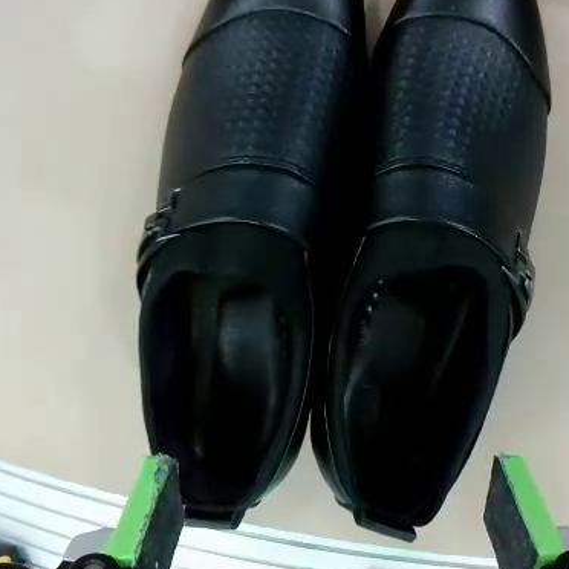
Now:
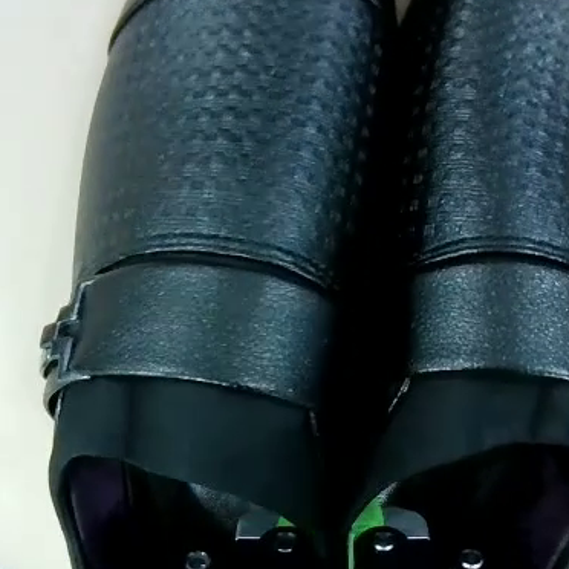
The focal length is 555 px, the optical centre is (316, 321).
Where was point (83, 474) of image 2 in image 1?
[175, 291]
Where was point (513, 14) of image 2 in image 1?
[431, 47]
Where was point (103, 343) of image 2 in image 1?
[194, 216]
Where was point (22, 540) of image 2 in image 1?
[81, 444]
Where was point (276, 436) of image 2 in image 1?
[286, 261]
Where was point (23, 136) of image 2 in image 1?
[122, 126]
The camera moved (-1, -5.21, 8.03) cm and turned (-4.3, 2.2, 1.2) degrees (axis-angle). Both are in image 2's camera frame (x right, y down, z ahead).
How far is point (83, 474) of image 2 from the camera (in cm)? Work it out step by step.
Same point in image 1: (175, 291)
Lens distortion: too large to triangulate
Depth by eye ≈ 9.8 cm
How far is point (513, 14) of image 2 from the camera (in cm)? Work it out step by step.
Same point in image 1: (431, 47)
Lens distortion: too large to triangulate
Depth by eye ≈ 10.8 cm
